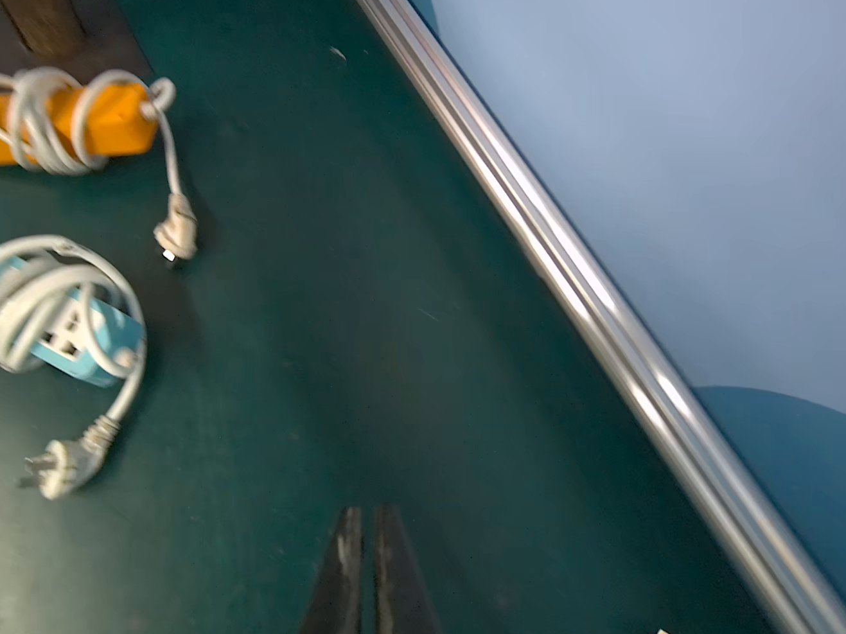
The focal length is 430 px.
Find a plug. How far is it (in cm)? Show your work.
Pixel: (61, 469)
Opposite edges: (57, 440), (86, 481)
Size in the image = sqrt((86 - 57)**2 + (481 - 440)**2) = 50 px
True size ~ 3.4 cm
Depth = focal length * true size / size in the image = 430 * 3.4 / 50 = 29.2 cm
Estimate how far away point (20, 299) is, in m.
0.293
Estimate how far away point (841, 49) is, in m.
0.229
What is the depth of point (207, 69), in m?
0.493
